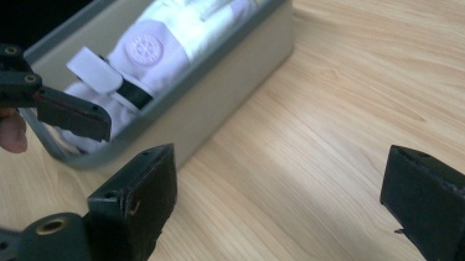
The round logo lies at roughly 10.2 inches from the camera.
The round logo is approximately 1.2 inches in width.
